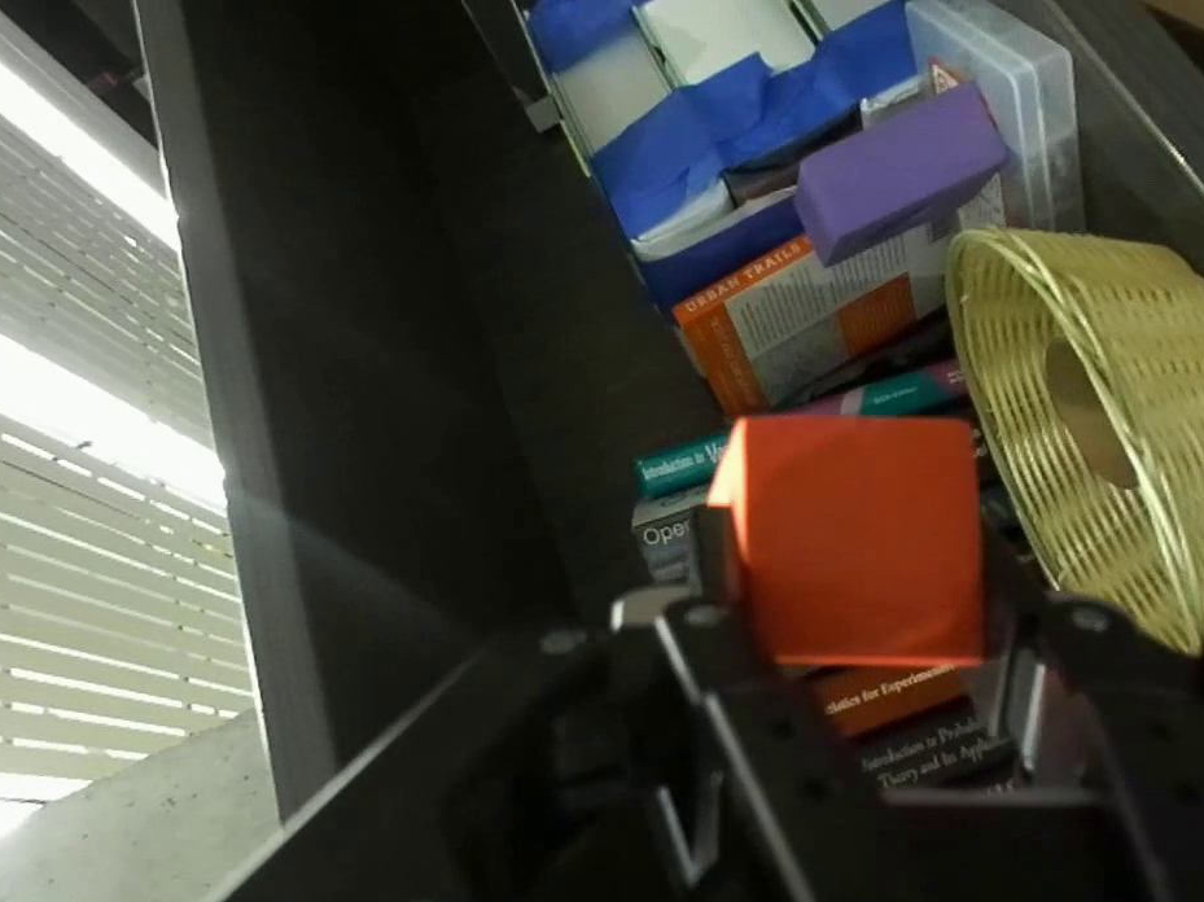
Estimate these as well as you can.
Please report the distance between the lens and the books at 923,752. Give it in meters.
0.444 meters
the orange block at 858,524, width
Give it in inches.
1.6 inches
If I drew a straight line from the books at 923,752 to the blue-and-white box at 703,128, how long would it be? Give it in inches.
12.6 inches
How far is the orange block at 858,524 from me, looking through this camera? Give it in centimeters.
14.8 centimeters
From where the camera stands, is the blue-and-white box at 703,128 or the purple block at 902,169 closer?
The purple block
